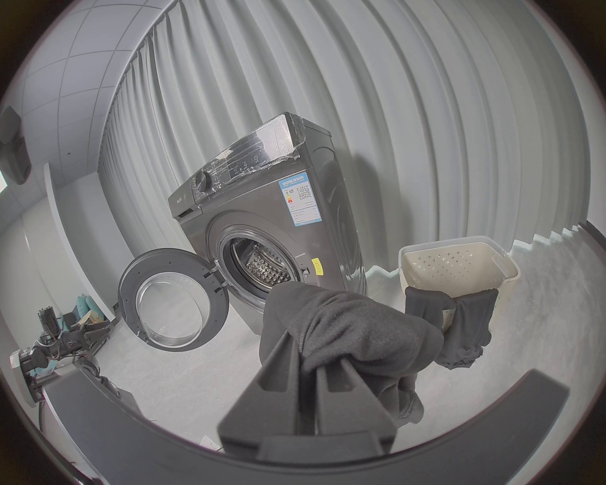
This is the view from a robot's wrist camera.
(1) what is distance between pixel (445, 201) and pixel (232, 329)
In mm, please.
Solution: 1503
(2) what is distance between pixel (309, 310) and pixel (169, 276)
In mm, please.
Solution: 663
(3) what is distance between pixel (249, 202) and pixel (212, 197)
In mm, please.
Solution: 134
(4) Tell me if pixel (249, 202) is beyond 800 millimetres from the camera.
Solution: no
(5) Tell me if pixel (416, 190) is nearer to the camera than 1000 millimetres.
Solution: yes
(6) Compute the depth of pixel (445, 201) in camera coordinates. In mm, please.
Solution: 696
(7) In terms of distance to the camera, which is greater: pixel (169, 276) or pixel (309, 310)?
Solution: pixel (169, 276)
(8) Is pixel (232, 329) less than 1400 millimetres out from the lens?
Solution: yes
